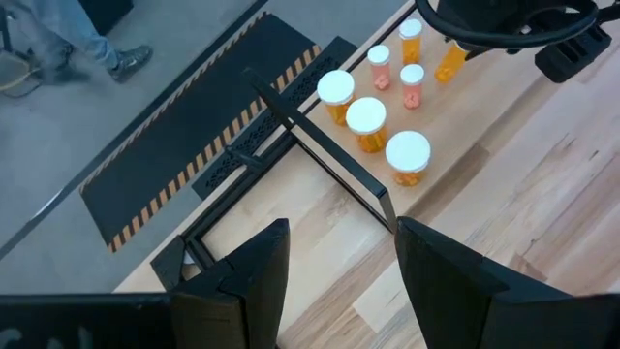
Input: If this image were displayed mirrored, would the white cap seen at <408, 149> show up on the left or right half?
Output: left
Input: Where would the white cap seen at <408, 149> land, top or bottom, once the image is given a quarter-turn clockwise?
Output: bottom
